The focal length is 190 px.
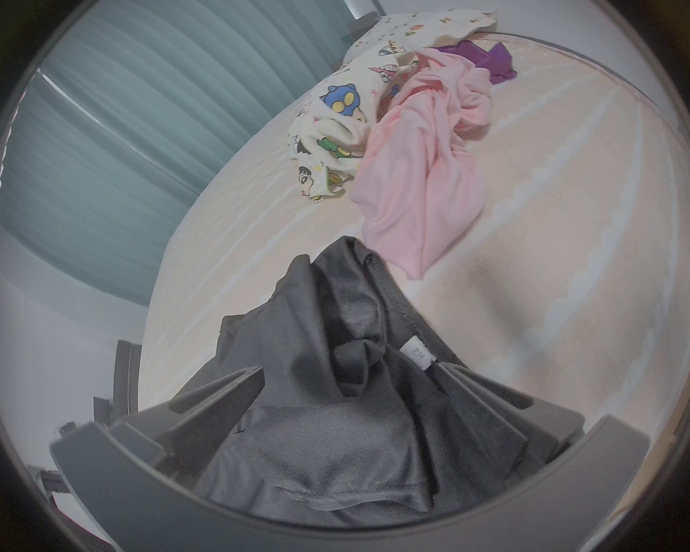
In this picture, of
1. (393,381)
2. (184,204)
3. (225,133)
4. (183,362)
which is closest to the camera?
(393,381)

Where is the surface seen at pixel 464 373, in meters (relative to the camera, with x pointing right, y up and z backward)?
(0.055, -0.044, -0.070)

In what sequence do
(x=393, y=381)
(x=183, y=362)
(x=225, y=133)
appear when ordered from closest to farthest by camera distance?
(x=393, y=381) → (x=183, y=362) → (x=225, y=133)

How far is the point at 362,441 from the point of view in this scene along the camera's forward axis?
8.5 cm

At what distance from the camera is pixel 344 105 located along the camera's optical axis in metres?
0.148

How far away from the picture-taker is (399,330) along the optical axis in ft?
0.393

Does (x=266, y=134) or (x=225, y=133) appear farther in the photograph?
(x=225, y=133)

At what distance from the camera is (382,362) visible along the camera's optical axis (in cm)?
10.2

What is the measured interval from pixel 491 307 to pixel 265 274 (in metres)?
0.222

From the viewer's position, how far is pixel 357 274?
13.6 centimetres

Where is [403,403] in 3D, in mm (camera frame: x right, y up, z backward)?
(33, -71, -89)

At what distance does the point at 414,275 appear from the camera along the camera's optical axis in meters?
0.117

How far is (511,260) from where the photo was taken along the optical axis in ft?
0.322

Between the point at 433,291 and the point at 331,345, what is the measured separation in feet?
0.254

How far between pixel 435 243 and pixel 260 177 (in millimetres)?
417

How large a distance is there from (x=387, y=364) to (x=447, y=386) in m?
0.037

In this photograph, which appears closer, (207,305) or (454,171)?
(454,171)

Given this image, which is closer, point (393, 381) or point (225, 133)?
point (393, 381)

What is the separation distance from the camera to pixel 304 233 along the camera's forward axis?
20.7 cm

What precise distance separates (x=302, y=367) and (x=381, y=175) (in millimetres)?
140

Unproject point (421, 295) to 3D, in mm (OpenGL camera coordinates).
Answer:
(52, -13, -122)

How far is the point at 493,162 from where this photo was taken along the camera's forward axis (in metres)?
0.125

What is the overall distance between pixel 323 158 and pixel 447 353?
20.8cm
